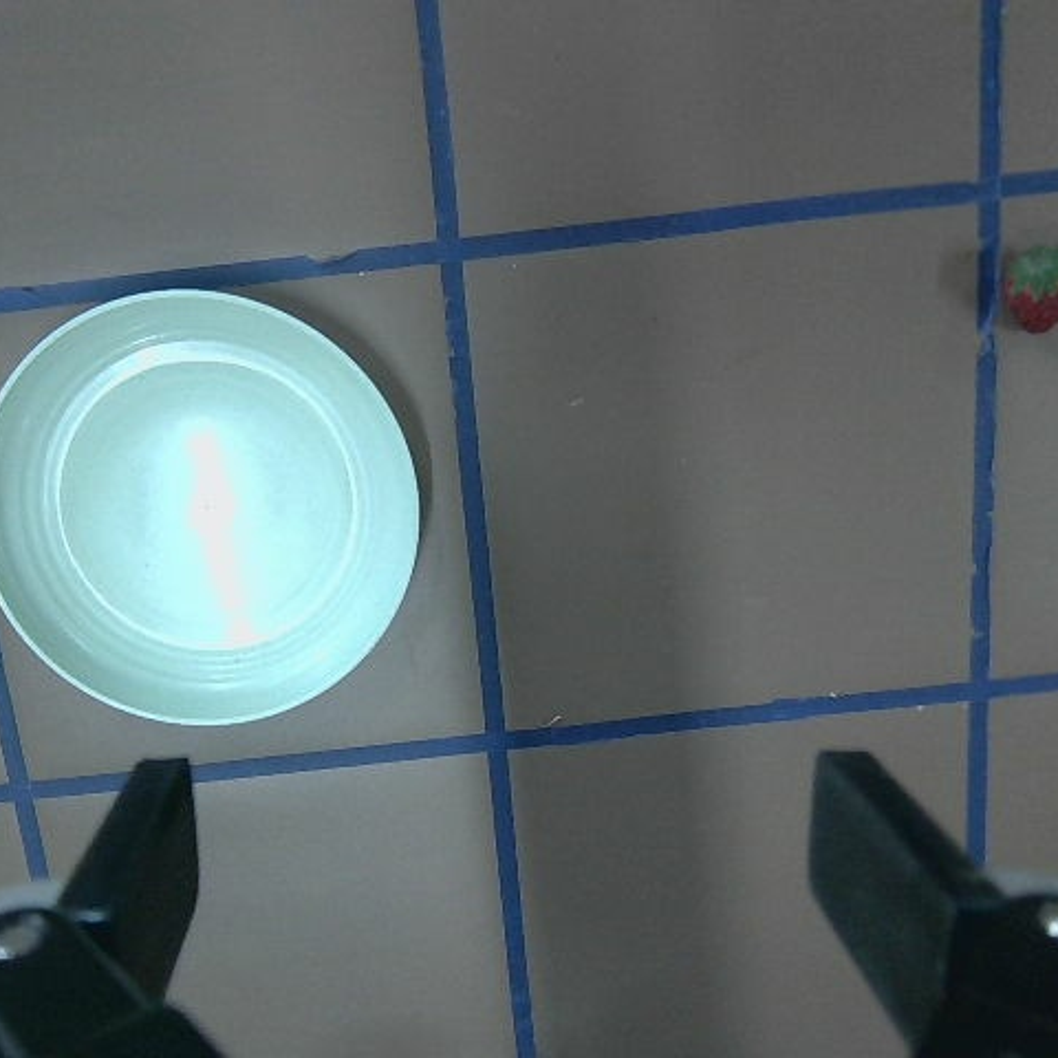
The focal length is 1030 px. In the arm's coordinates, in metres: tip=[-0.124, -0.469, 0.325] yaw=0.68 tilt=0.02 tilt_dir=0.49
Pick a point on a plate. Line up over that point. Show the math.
Plate: at (195, 505)
Going straight down, the gripper lands at: (450, 462)
Offset right in the image ≈ -0.118 m
Offset up in the image ≈ -0.017 m
Image right, in the arm's axes = (cos(yaw), sin(yaw)) = (cos(0.68), sin(0.68)) = (0.778, 0.629)
Image up, in the arm's axes = (-sin(yaw), cos(yaw)) = (-0.629, 0.778)
Move = offset right · image right + offset up · image up = -0.118 · (0.778, 0.629) + (-0.017) · (-0.629, 0.778) = (-0.081, -0.087) m
Target = tip + move = (-0.124, -0.469) + (-0.081, -0.087) = (-0.205, -0.556) m
Length of the move = √((-0.081)² + (-0.087)²) = 0.119 m
Lined up to begin with (within 0.02 m)? 0.119 ≥ 0.02, so no
